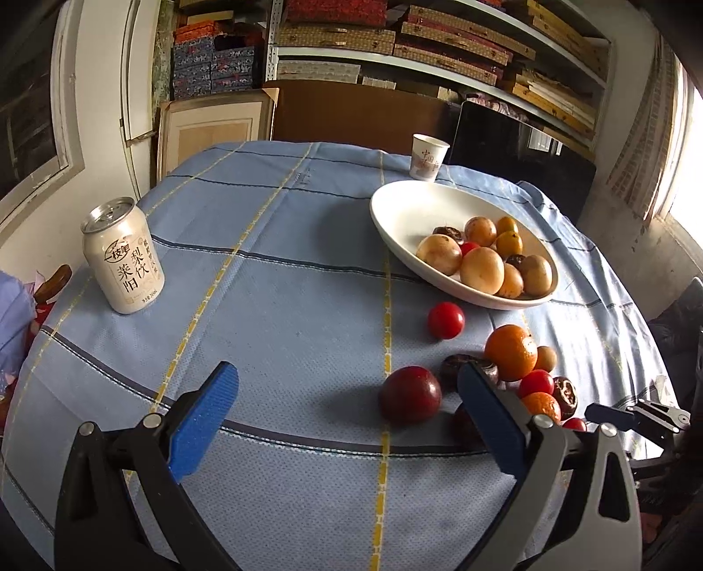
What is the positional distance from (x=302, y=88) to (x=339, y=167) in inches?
36.04

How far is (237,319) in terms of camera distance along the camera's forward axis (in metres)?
0.21

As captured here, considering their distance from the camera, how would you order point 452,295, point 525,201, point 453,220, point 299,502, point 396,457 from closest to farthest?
point 299,502
point 396,457
point 452,295
point 453,220
point 525,201

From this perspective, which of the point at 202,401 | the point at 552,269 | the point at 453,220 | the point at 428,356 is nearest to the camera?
the point at 202,401

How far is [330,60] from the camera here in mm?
947

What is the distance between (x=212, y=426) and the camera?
0.268ft

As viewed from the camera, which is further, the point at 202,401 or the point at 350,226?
the point at 350,226

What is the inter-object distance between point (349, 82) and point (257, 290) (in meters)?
1.27

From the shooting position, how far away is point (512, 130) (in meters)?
0.97

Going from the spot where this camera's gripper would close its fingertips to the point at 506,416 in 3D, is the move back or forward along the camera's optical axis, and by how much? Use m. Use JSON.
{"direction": "back", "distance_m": 0.060}

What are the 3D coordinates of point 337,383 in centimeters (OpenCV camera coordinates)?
(-0.7, 6.6, 18.1)

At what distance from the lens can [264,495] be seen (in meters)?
0.12

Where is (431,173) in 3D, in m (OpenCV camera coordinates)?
(0.164, -0.226, 0.476)

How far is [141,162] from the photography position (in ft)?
3.34

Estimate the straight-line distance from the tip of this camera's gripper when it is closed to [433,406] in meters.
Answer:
0.07

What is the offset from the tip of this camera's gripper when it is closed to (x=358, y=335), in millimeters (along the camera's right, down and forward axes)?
(9, 2, 82)

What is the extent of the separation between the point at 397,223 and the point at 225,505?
330mm

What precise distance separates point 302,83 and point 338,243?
3.863ft

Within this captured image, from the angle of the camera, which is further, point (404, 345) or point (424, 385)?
point (404, 345)

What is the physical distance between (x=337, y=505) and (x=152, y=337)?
0.614 ft

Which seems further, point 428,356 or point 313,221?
point 313,221

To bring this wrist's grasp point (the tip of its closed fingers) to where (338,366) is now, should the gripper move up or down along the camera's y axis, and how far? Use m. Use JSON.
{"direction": "down", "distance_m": 0.021}

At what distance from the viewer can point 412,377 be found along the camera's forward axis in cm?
15.3

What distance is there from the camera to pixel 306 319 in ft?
0.71

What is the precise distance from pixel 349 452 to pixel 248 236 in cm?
24.2

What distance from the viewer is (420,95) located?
1008 millimetres

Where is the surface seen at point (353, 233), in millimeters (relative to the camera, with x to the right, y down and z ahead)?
(7, -66, 315)
